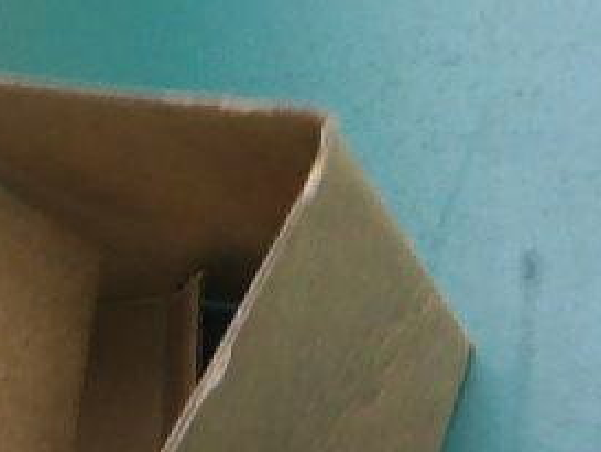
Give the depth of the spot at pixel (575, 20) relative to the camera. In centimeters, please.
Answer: 36.3 cm.
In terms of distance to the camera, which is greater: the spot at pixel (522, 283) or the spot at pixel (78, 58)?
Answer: The spot at pixel (78, 58).
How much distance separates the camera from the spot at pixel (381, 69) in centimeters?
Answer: 37.6 cm.
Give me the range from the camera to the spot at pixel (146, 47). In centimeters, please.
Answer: 40.3 cm.
